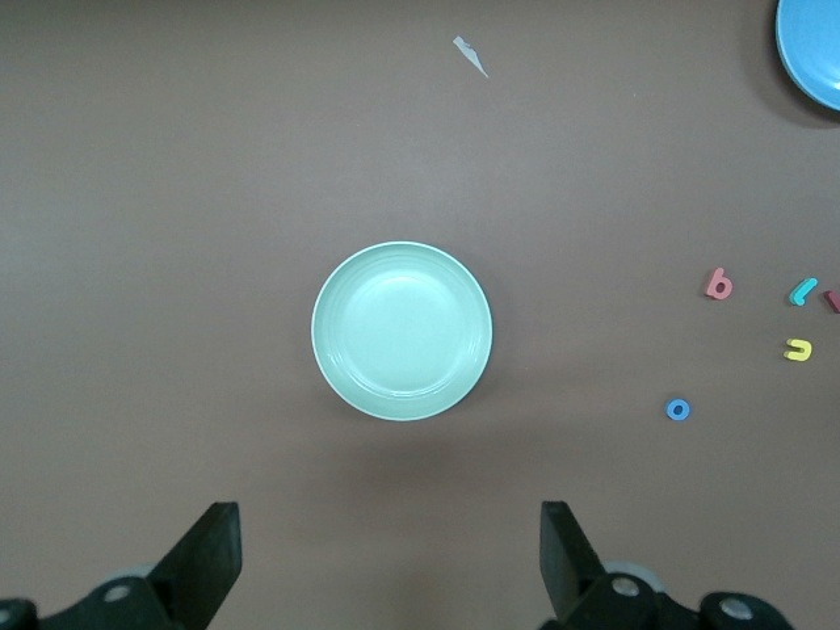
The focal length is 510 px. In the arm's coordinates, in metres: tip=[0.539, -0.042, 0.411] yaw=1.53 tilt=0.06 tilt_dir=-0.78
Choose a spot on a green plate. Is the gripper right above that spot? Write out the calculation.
Green plate: pixel (400, 331)
Going straight down, the gripper lands at: (431, 327)
Offset right in the image ≈ -0.034 m
Offset up in the image ≈ -0.004 m
Image right, in the arm's axes = (cos(yaw), sin(yaw)) = (cos(1.53), sin(1.53)) = (0.041, 0.999)
Image up, in the arm's axes = (-sin(yaw), cos(yaw)) = (-0.999, 0.041)
Move = offset right × image right + offset up × image up = -0.034 × (0.041, 0.999) + (-0.004) × (-0.999, 0.041) = (0.003, -0.034) m
New position = tip + move = (0.539, -0.042) + (0.003, -0.034) = (0.542, -0.076) m
Length of the move = √(0.003² + (-0.034)²) = 0.034 m
Lined up (within 0.02 m)? 0.034 ≥ 0.02, so no
